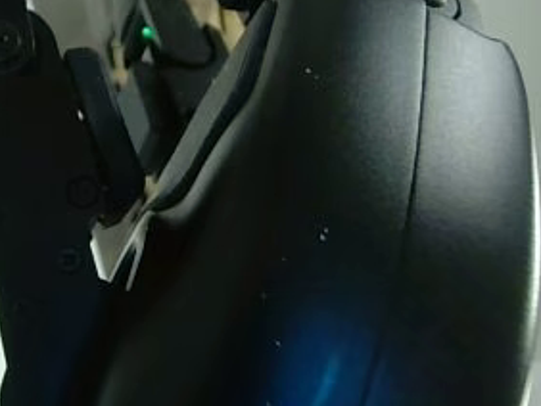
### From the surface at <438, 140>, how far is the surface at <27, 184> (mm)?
52 mm or so.

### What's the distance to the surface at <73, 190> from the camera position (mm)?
That's 74 mm.

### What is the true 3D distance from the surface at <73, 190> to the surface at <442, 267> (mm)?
They're about 44 mm apart.

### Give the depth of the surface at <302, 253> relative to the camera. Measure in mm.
Approximately 66 mm.

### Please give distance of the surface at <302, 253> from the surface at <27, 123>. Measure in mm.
I get 39 mm.

